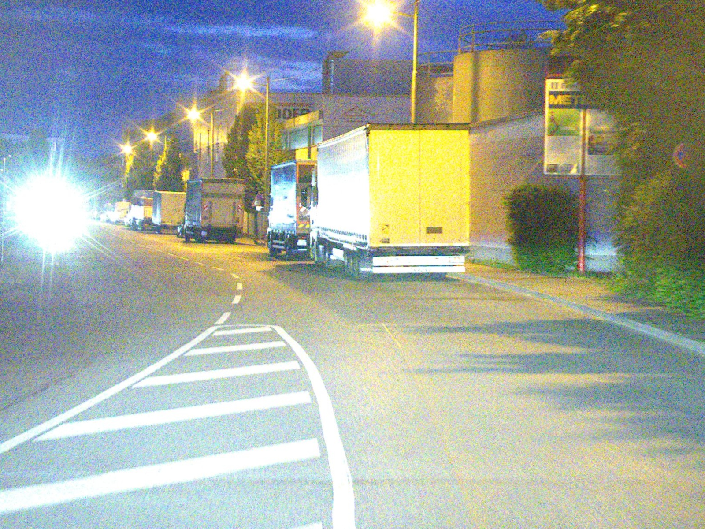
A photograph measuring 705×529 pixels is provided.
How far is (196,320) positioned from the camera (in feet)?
76.6

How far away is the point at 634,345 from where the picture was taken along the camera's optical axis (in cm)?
1900

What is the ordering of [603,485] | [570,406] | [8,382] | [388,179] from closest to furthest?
[603,485] < [570,406] < [8,382] < [388,179]

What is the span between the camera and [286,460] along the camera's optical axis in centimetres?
983

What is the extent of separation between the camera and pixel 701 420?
12.1 meters

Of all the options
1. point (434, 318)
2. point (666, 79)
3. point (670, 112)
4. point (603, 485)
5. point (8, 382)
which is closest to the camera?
point (603, 485)

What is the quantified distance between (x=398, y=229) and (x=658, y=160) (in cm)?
1301

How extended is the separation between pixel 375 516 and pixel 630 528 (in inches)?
52.3

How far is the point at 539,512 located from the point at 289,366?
27.0 feet

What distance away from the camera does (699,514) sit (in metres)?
8.14

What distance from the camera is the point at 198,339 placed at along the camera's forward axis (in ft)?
64.1

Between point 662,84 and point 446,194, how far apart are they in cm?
1785

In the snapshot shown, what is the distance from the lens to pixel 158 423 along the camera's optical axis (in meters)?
11.6

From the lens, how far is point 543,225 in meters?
40.6

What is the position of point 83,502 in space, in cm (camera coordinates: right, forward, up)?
(-148, 828, -129)

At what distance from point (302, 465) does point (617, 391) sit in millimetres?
5356

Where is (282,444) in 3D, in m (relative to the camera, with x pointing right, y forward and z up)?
(-0.49, 10.55, -1.25)

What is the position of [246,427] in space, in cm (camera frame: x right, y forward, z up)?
(-80, 1137, -122)

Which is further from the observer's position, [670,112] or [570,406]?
[670,112]

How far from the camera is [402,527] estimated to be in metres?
7.72

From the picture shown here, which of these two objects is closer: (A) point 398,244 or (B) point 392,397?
(B) point 392,397

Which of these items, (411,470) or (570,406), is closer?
(411,470)

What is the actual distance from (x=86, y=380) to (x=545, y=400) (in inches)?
178
